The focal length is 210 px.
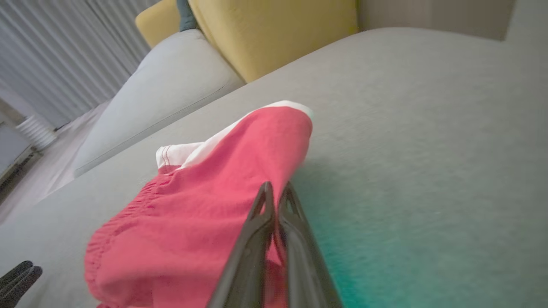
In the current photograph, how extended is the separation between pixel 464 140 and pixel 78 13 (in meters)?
4.000

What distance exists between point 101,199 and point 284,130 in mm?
279

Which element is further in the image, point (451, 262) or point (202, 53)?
point (202, 53)

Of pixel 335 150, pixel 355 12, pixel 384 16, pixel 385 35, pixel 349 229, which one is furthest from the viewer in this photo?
pixel 355 12

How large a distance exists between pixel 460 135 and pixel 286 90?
0.681ft

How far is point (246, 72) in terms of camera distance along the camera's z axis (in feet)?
1.853

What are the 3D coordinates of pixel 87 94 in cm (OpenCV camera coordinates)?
(-273.2, -112.5, 299.8)

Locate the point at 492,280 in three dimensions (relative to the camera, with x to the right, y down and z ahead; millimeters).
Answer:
(108, 54, 98)

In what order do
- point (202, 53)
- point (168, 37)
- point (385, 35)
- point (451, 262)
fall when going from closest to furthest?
point (451, 262) → point (385, 35) → point (202, 53) → point (168, 37)

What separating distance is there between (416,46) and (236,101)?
256mm

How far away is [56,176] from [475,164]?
2.413m

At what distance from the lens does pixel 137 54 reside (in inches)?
116.12

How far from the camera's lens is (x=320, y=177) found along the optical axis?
6.85 inches

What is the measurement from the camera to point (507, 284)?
95 millimetres

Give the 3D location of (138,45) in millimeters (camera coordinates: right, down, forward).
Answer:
(-1902, -1776, 2894)

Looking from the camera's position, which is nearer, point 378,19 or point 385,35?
point 385,35

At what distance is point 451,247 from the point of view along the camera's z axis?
11.3 cm

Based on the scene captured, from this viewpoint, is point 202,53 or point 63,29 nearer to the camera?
point 202,53

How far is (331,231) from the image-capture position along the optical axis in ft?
0.463

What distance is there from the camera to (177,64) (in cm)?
83.7

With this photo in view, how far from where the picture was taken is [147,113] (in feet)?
1.878

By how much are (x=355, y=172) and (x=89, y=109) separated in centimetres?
421.9

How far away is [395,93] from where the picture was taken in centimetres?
20.9
